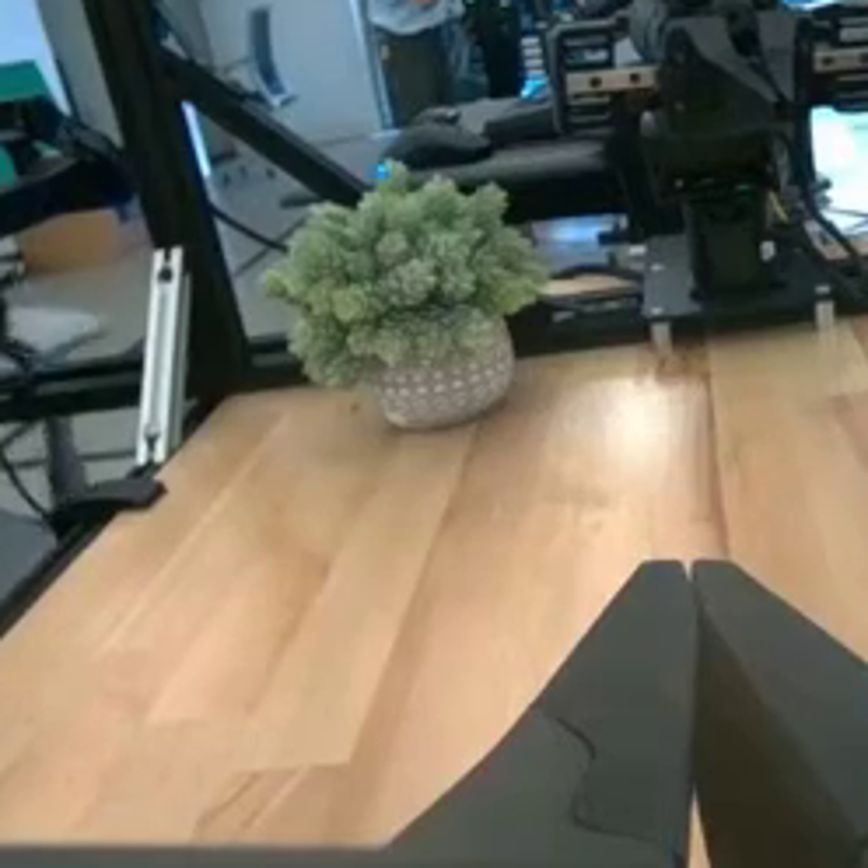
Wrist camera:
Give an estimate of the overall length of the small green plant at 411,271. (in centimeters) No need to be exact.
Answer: About 14 cm
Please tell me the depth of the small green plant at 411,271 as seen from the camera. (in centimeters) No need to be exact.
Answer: About 61 cm
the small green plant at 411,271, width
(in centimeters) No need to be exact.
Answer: About 10 cm
